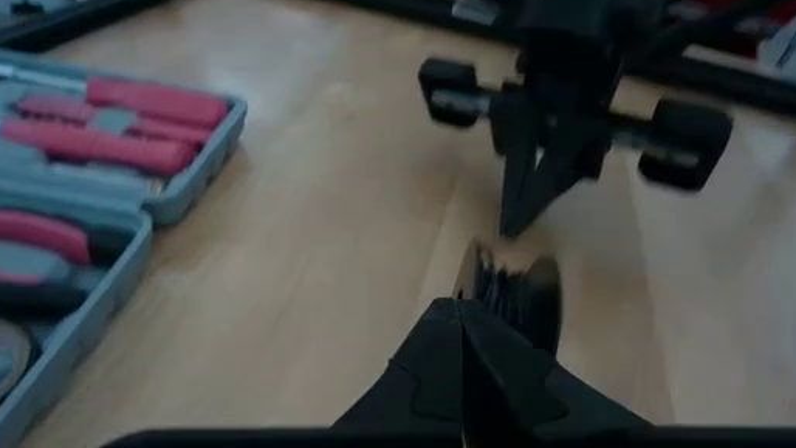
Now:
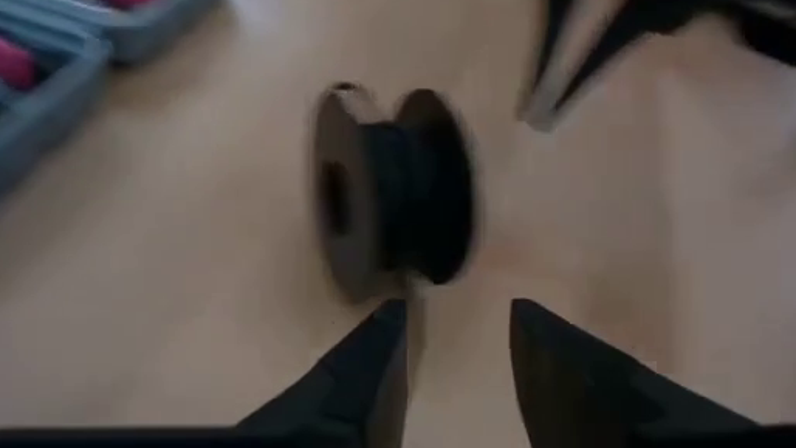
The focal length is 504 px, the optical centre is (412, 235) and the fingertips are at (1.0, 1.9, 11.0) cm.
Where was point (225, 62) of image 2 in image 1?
[247, 206]
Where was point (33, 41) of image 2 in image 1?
[92, 223]
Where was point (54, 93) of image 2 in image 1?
[118, 271]
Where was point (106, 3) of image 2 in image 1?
[141, 174]
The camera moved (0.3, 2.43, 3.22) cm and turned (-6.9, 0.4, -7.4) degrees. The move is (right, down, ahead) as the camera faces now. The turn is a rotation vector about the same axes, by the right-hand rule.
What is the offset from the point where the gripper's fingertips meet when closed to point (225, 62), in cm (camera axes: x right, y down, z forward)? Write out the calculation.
Match in image 1: (247, 206)
Lens distortion: small
With the camera's turn undone = (247, 206) rotated by (6.9, -0.4, 7.4) degrees = (249, 123)
Shift in y = 123 − 62 = 61 px
Pixels from centre = 123 − 235 = -112 px
Depth = (focal length × move down − pixels from centre × move ahead) / shift = (504 × 2.43 − (-112) × 3.22) / 61 = (1224.72 − (-360.64)) / 61 = 1585.36 / 61 = 26.0 cm
Right of the camera = (x − centre x) × depth / focal length = (225 − 412) × 26.0 / 504 = -9.6 cm
Down from the camera = (y − centre y) × depth / focal length = (62 − 235) × 26.0 / 504 = -8.9 cm
From the fingertips = (right, down, depth) − fingertips = (-9.6, -8.9, 26.0) − (1.0, 1.9, 11.0) = (-10.6, -10.8, 15.0) cm
Between the fingers? no
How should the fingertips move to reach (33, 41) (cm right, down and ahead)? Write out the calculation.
Match in image 1: (92, 223)
Lens distortion: small
With the camera's turn undone = (92, 223) rotated by (6.9, -0.4, 7.4) degrees = (90, 119)
Shift in y = 119 − 41 = 78 px
Pixels from centre = 119 − 235 = -116 px
Depth = (focal length × move down − pixels from centre × move ahead) / shift = (504 × 2.43 − (-116) × 3.22) / 78 = (1224.72 − (-373.52)) / 78 = 1598.24 / 78 = 20.5 cm
Right of the camera ≈ -15.7 cm
Down from the camera ≈ -8.0 cm
From the fingertips = (right, down, depth) − fingertips = (-15.7, -8.0, 20.5) − (1.0, 1.9, 11.0) = (-16.7, -9.9, 9.5) cm
Between the fingers? no
